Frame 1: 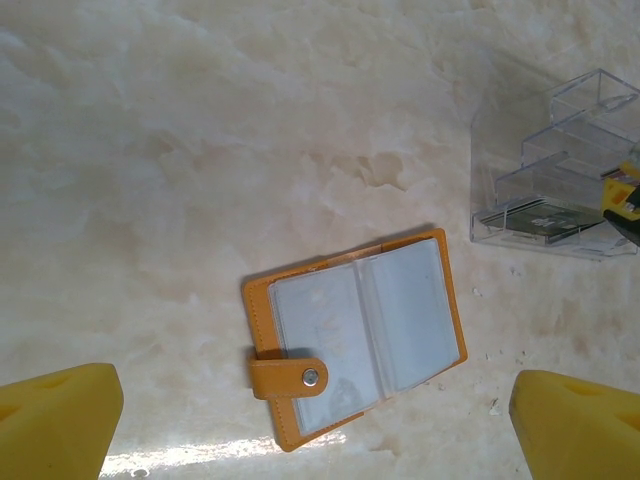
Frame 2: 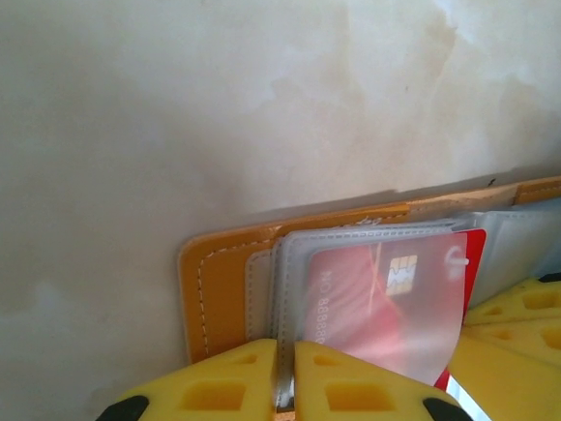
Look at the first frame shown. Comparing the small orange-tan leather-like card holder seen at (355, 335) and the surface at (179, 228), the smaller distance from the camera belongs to the surface at (179, 228).
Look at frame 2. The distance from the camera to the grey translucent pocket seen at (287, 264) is 3.3 inches.
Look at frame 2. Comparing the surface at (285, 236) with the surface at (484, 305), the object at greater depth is the surface at (484, 305).
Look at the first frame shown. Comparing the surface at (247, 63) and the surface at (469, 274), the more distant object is the surface at (469, 274).
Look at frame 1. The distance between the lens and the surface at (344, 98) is 10.6 inches.
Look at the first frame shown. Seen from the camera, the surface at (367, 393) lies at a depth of 9.9 inches.
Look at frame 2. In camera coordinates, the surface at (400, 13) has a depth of 3.2 inches.
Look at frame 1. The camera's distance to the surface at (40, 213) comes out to 7.3 inches.
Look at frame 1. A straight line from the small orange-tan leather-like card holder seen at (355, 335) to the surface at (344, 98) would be 6.3 inches long.
